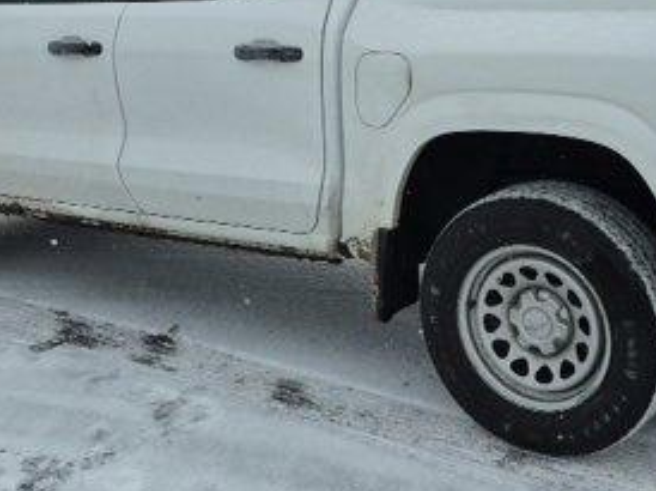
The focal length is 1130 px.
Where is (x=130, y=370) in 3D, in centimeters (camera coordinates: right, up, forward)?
(-69, -43, 420)

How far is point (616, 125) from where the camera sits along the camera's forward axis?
2961mm

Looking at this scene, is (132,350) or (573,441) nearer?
(573,441)

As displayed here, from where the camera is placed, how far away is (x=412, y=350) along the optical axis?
14.0ft

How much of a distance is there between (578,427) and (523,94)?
983mm

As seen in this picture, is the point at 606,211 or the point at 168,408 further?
the point at 168,408

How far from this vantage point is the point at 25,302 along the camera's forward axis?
495cm

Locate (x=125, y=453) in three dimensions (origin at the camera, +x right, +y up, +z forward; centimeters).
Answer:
(-60, -62, 358)

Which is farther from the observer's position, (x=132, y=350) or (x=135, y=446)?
(x=132, y=350)

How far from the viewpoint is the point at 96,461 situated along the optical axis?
3.55m

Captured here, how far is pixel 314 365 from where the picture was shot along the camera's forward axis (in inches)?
164

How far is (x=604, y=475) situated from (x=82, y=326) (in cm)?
225

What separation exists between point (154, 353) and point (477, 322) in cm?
144

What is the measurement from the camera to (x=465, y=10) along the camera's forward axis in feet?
10.6

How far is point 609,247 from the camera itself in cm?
305

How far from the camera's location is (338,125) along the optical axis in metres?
3.55

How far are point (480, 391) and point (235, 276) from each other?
191cm

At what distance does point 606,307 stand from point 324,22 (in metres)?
1.25

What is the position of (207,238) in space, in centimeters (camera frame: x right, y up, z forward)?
(-42, 3, 409)

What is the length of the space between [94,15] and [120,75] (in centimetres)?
27

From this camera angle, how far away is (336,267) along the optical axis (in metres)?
5.22
